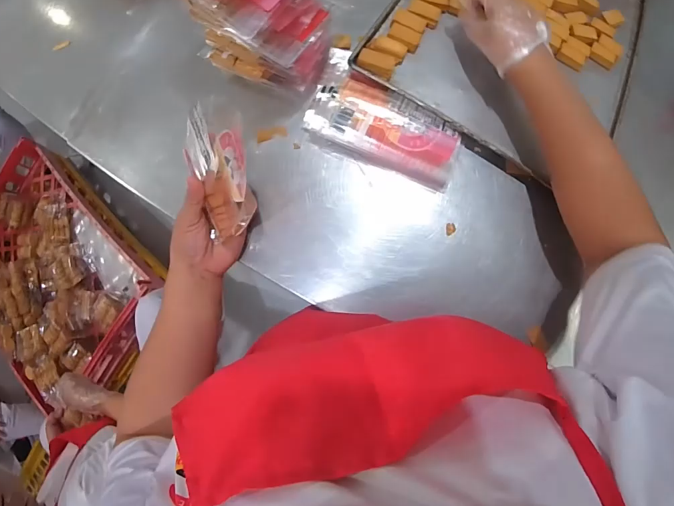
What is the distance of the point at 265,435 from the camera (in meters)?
0.233

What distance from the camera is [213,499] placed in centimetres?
20.1

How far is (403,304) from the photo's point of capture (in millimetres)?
417

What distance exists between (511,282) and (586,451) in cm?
25.4

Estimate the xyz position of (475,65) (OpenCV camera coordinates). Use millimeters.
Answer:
(161, -214, 420)

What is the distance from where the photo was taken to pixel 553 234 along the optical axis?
1.349ft

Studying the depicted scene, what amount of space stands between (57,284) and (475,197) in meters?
1.153

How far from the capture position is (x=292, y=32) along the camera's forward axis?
1.119 ft

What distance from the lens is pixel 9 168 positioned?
40.84 inches

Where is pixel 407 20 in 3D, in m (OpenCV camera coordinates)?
(0.080, -0.264, 0.409)

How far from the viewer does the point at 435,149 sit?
1.319 feet

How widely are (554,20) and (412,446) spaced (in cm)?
51.0

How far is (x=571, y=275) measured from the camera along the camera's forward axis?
41.2 centimetres

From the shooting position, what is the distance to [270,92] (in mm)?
451

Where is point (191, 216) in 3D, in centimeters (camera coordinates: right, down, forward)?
(-13.8, -3.2, 37.2)
